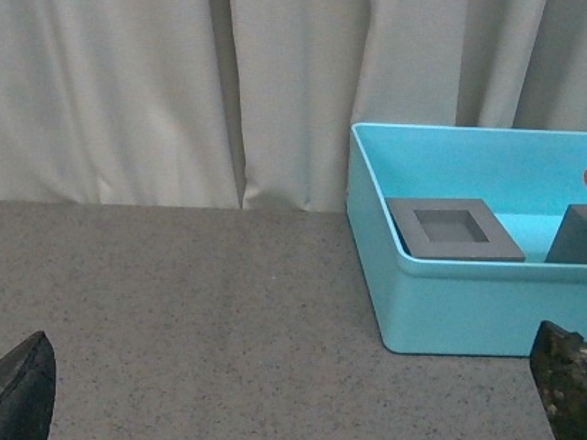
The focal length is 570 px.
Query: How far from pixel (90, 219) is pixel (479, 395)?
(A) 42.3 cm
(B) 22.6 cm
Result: (A) 42.3 cm
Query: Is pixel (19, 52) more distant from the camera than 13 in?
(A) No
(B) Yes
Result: (B) Yes
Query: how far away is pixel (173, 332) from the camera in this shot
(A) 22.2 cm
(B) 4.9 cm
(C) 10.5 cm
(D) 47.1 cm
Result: (D) 47.1 cm
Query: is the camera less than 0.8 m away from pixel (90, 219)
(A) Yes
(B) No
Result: (A) Yes
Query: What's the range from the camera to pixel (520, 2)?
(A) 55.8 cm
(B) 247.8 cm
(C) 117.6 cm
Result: (A) 55.8 cm
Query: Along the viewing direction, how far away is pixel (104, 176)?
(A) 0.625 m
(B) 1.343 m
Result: (A) 0.625 m
